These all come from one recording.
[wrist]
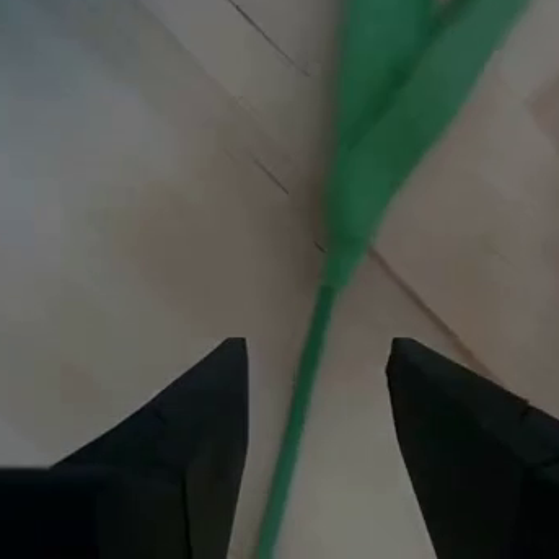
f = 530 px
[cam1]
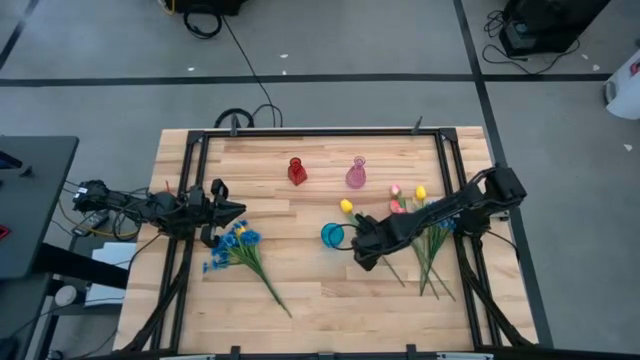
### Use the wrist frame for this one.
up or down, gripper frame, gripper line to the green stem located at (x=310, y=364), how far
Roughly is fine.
down: 8 millimetres

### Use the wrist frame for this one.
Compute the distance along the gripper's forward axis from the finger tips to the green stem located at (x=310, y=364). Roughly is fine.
11 millimetres

